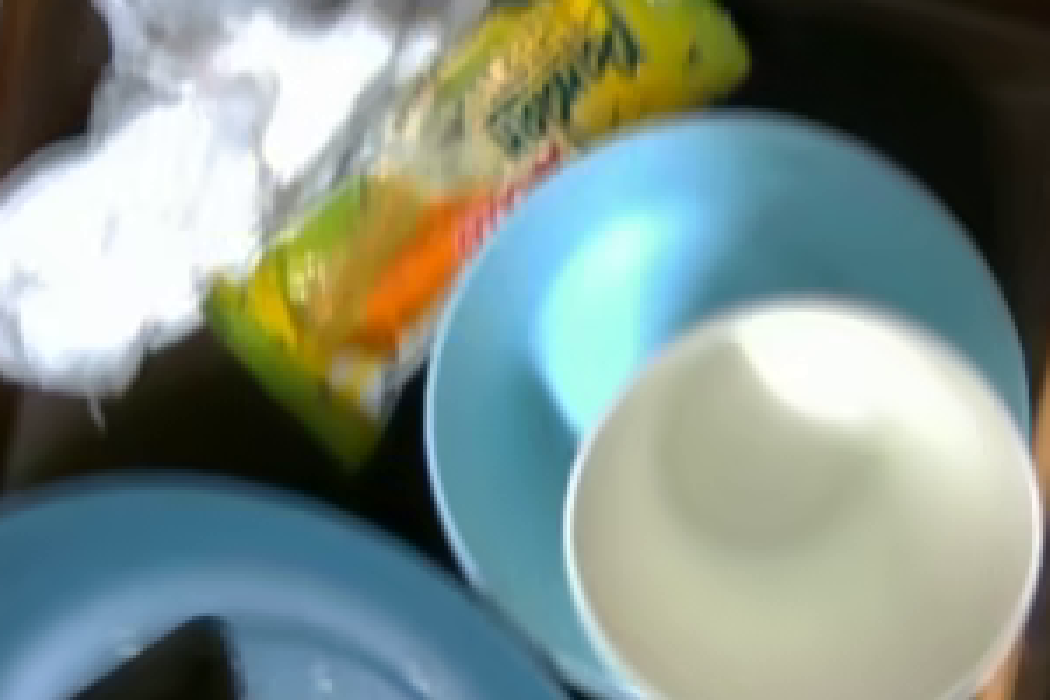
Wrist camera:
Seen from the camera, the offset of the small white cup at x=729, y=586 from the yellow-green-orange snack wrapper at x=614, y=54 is 22 millimetres to the right, 109 millimetres down and 55 millimetres back.
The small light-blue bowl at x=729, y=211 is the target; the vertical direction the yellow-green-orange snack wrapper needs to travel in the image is down.
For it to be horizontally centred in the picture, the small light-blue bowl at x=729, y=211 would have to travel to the left.
